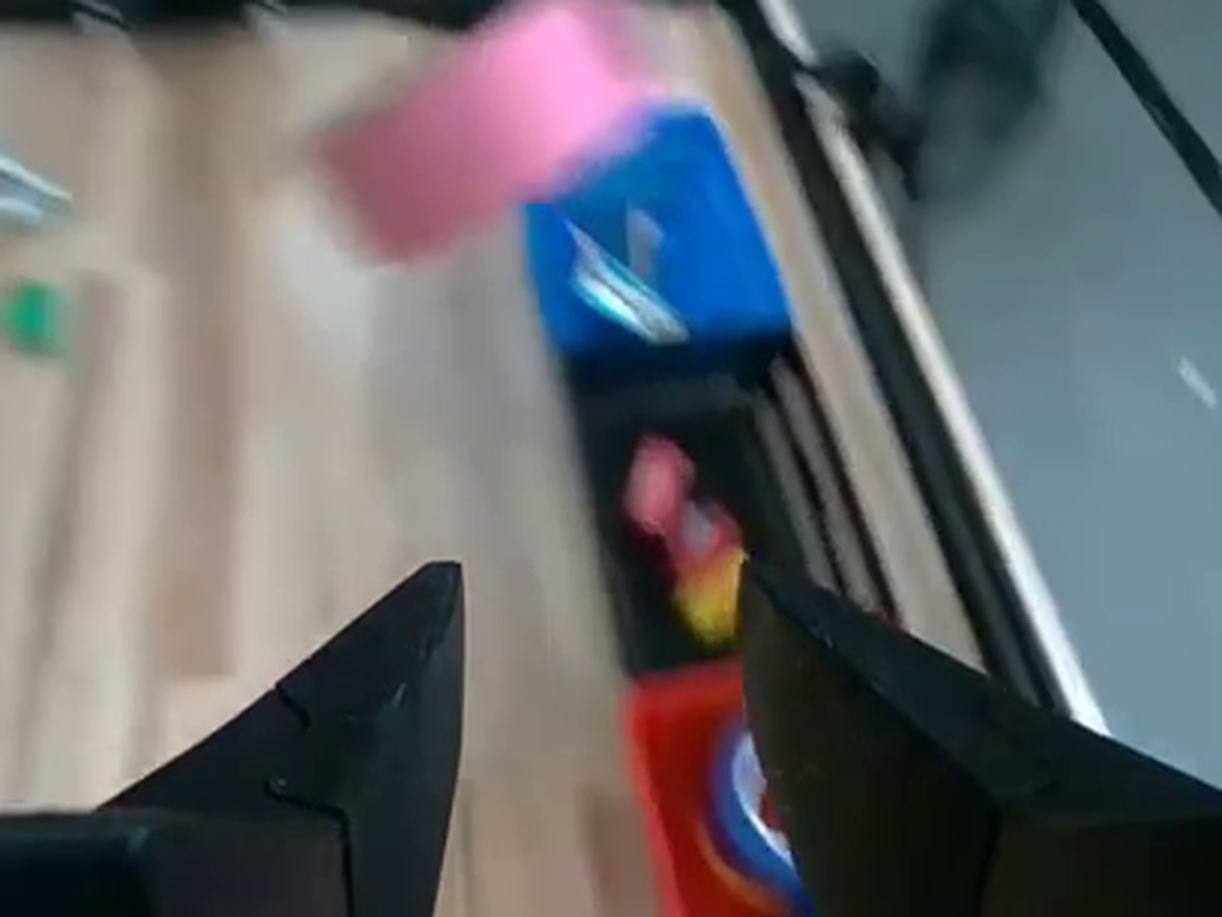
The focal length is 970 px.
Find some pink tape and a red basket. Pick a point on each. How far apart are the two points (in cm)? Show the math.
Pink tape: at (519, 112), depth ≈ 15.8 cm
Red basket: at (726, 915), depth ≈ 36.0 cm
Offset across the image ≈ 24.6 cm
Depth offset = 36.0 − 15.8 = 20.2 cm
Total distance = √(offset across the image² + depth offset²) = √(24.6² + 20.2²) = 31.8 cm
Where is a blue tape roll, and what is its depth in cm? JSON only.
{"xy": [753, 846], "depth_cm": 32.9}
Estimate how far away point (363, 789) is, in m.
0.063
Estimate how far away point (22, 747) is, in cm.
38.6
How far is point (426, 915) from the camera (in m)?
0.083
